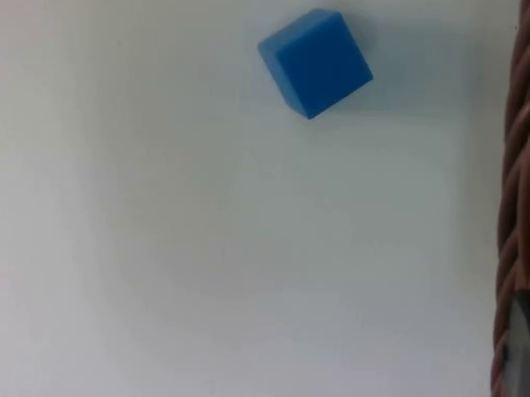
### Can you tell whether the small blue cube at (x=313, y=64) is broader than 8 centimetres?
no

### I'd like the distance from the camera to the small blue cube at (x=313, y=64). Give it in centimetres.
23.7

